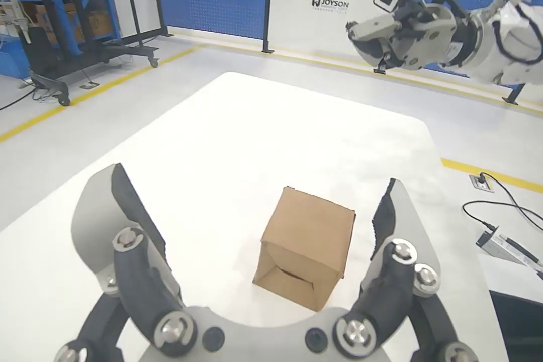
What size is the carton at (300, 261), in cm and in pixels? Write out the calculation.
Real size: about 11.3 cm
Endpoints: (286, 298), (325, 199)
Size in the image = sqrt((325 - 286)^2 + (298 - 199)^2) = 106 px
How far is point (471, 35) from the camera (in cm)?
27.6
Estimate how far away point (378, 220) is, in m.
0.109
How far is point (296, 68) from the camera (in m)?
2.756
